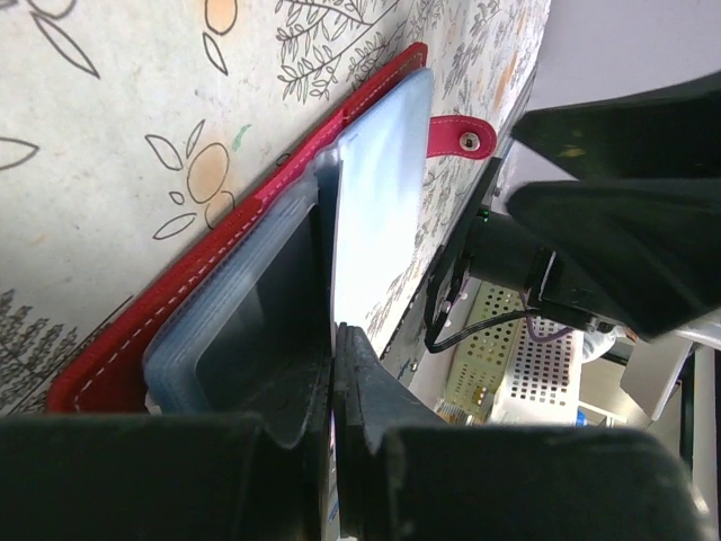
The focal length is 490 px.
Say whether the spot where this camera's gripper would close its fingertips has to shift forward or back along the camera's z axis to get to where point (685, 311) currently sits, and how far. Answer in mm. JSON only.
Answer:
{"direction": "forward", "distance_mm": 34}

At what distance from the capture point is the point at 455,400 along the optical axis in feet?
2.940

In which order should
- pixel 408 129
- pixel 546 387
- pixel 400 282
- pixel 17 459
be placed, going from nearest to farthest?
1. pixel 17 459
2. pixel 408 129
3. pixel 400 282
4. pixel 546 387

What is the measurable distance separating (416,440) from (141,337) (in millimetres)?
70

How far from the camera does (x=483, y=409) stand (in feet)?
2.800

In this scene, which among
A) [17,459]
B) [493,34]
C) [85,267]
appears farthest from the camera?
[493,34]

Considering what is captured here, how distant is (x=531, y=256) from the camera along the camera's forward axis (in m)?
0.407

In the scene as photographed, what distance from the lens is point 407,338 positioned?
0.357 meters

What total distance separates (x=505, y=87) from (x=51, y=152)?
42.7cm

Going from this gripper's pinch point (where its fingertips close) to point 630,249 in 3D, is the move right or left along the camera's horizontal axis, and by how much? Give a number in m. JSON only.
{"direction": "right", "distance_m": 0.107}

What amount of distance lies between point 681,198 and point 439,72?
116 millimetres

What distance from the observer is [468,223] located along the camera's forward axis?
414 mm

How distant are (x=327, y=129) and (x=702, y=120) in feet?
0.554

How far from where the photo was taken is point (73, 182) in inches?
2.67

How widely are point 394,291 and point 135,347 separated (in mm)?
203

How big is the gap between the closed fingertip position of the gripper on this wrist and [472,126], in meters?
0.114

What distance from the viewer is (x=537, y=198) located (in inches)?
7.18

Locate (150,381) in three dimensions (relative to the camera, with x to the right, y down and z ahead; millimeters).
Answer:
(-39, 20, 87)

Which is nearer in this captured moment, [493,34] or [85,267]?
[85,267]

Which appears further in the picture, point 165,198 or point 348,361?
point 348,361

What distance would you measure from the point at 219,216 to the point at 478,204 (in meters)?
0.359

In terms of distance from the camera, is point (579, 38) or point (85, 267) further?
point (579, 38)

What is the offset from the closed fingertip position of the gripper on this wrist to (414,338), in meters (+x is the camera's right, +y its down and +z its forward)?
(0.049, 0.033, 0.228)

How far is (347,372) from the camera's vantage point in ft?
0.331

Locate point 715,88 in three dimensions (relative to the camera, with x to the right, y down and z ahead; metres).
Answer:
(0.142, -0.073, 0.198)

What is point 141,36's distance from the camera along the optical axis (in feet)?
0.233

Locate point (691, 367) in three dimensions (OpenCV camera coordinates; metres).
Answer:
(3.449, 1.019, 5.119)
